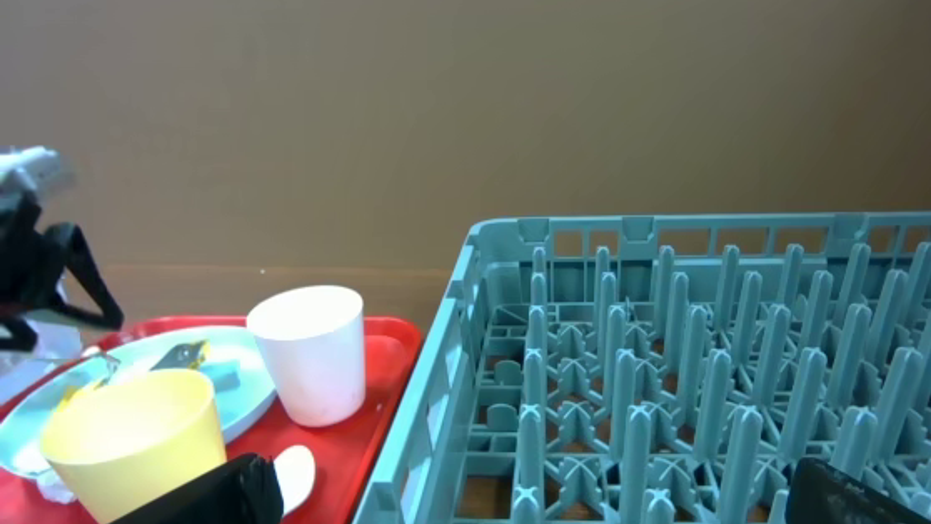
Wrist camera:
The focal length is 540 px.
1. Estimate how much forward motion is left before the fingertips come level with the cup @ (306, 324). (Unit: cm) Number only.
25.4
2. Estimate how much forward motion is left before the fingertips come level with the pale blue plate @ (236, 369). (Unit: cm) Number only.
28.0
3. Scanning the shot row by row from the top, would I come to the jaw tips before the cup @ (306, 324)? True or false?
false
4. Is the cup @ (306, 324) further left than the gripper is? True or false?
true
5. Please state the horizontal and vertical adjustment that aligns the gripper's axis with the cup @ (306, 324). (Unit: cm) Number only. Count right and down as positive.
-15.5, 10.9
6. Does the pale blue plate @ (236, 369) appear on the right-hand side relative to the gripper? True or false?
false
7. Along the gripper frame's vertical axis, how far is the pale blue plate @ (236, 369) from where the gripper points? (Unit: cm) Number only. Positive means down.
16.4
